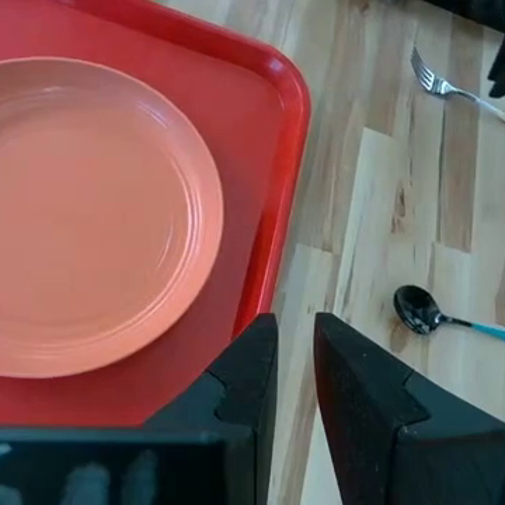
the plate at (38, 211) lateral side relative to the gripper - left
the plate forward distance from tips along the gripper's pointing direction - 10.0 in
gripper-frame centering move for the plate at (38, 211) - left: 7.3 in / down: 1.3 in
